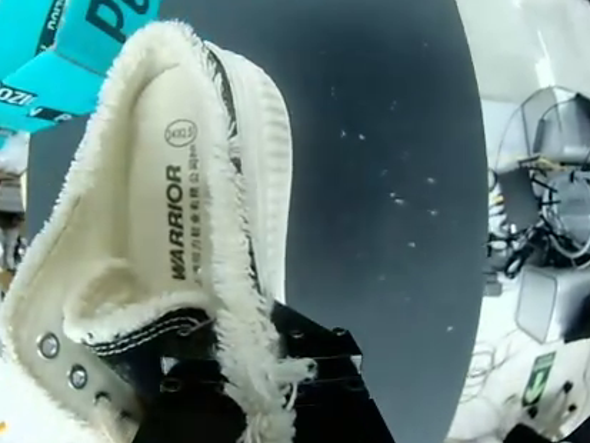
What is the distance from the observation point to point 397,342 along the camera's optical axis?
0.284 metres

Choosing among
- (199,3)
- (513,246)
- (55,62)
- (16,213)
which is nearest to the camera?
(55,62)

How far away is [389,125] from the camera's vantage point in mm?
279

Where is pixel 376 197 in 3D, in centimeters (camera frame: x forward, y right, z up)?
(28.4, 7.9, 2.2)

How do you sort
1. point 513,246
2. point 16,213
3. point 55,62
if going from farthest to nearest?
point 16,213 → point 513,246 → point 55,62

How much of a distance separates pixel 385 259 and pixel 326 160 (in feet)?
0.366

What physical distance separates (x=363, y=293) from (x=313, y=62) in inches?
9.57

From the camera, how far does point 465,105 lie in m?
0.265

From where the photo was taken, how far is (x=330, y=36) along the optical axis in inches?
11.20

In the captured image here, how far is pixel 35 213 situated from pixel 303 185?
44.6 centimetres

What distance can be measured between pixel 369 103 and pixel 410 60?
0.072 metres

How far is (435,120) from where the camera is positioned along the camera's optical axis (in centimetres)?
27.2

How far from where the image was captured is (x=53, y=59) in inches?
7.11

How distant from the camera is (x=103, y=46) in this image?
0.232m

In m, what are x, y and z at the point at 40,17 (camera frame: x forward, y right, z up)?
(0.303, -0.455, 0.367)

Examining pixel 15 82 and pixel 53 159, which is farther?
pixel 53 159

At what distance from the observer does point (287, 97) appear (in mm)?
293

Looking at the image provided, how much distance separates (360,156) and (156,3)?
34.6 cm

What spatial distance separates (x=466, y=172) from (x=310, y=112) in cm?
17.1

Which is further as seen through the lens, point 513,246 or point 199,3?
point 513,246

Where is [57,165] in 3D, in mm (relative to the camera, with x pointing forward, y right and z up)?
(353, -361, 81)

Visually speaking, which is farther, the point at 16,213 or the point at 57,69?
the point at 16,213

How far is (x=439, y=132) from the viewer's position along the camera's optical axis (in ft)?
0.890
